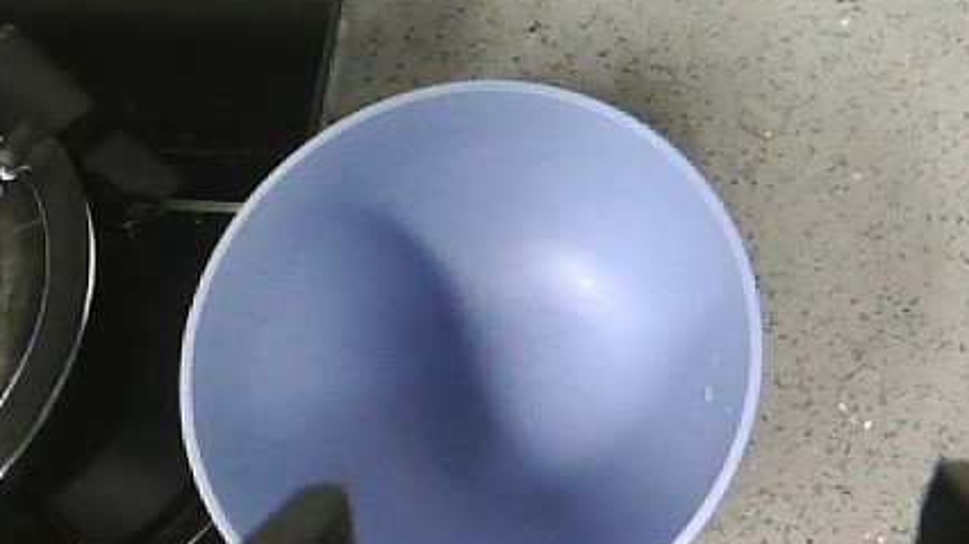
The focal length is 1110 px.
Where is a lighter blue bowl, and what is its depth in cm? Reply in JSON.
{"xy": [478, 315], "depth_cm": 34.8}
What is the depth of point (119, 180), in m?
0.38
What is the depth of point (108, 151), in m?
0.38
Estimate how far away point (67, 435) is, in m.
0.35
